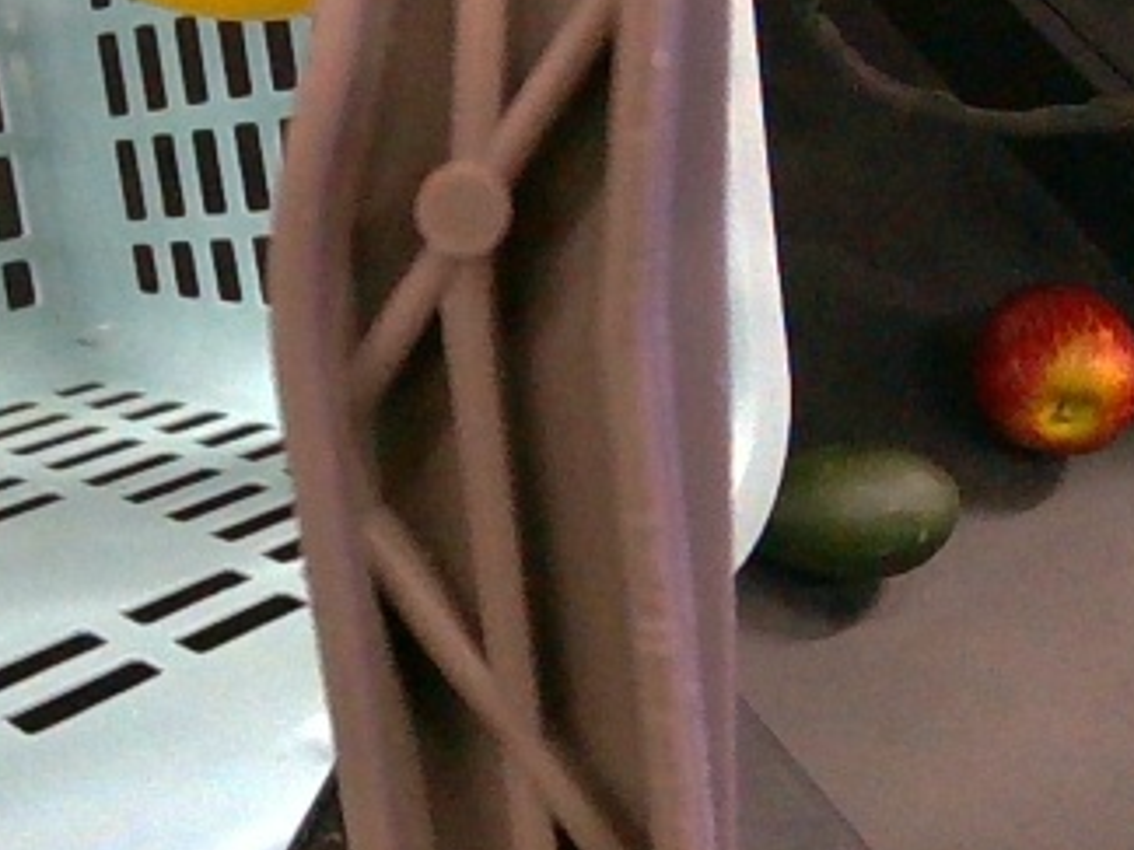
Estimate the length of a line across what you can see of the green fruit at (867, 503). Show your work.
Actual span ≈ 6.3 cm
Opposite edges: (841, 583), (885, 450)
Apparent span = √((885 - 841)² + (583 - 450)²) = 140 px
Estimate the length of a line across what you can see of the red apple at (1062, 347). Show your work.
Actual span ≈ 8.6 cm
Opposite edges: (1062, 285), (1062, 456)
Apparent span = 456 - 285 = 171 px
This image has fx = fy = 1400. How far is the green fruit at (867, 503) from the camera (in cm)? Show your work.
Depth = focal length × actual span / apparent span = 1400 × 6.3 / 140 = 63.0 cm
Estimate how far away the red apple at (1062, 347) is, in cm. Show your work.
Depth = focal length × actual span / apparent span = 1400 × 8.6 / 171 = 70.4 cm
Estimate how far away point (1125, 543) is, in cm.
67.9
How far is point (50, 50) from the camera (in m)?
0.363
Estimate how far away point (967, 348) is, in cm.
74.4
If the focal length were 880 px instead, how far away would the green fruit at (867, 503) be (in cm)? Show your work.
Depth = focal length × actual span / apparent span = 880 × 6.3 / 140 = 39.6 cm
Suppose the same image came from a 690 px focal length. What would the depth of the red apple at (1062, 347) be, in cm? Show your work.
Depth = focal length × actual span / apparent span = 690 × 8.6 / 171 = 34.7 cm
